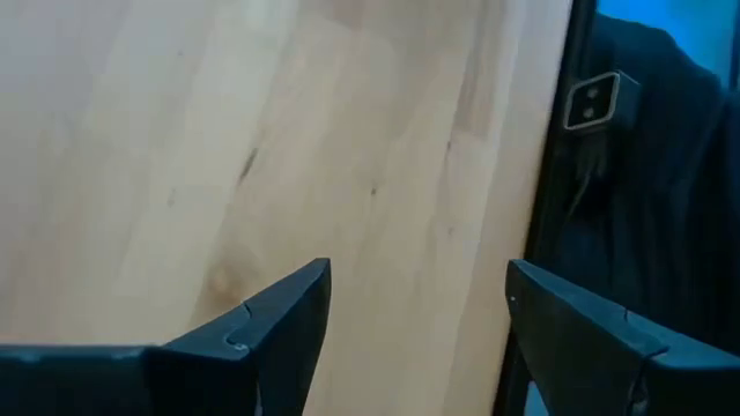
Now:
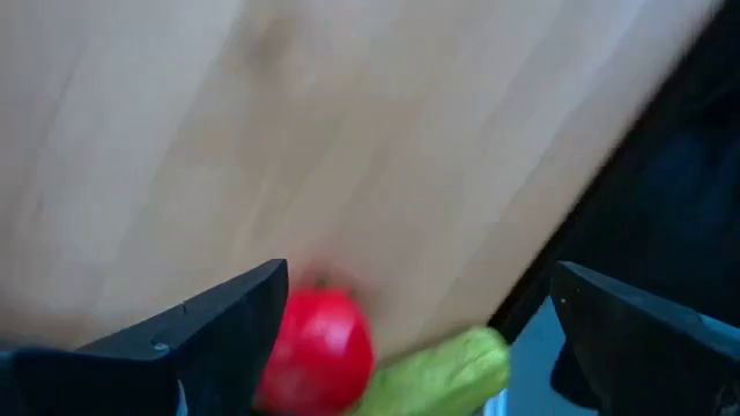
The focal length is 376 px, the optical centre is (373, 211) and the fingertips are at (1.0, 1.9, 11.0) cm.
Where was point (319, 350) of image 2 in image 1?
out of view
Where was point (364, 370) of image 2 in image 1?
out of view
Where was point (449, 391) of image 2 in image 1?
out of view
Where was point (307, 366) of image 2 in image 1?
out of view
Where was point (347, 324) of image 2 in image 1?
out of view
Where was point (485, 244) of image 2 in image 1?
[451, 381]
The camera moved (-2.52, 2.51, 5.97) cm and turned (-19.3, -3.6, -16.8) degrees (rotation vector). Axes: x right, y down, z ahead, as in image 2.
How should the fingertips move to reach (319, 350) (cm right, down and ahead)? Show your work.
In image 1: out of view, so can't triangulate
Estimated depth ~ 20.7 cm
Right of the camera = (x - centre x) * depth / focal length = (319 - 373) * 20.7 / 376 = -3.0 cm
Down from the camera = (y - centre y) * depth / focal length = (350 - 211) * 20.7 / 376 = 7.7 cm
Offset = (right, down, depth) - fingertips = (-3.0, 7.7, 20.7) - (1.0, 1.9, 11.0) = (-4.0, 5.8, 9.7) cm
Between the fingers? no
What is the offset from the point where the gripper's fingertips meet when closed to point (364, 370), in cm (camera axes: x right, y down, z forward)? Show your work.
In image 1: out of view, so can't triangulate
Estimated depth ~ 22.9 cm
Right of the camera = (x - centre x) * depth / focal length = (364 - 373) * 22.9 / 376 = -0.5 cm
Down from the camera = (y - centre y) * depth / focal length = (370 - 211) * 22.9 / 376 = 9.7 cm
Offset = (right, down, depth) - fingertips = (-0.5, 9.7, 22.9) - (1.0, 1.9, 11.0) = (-1.5, 7.8, 11.9) cm
Between the fingers? no
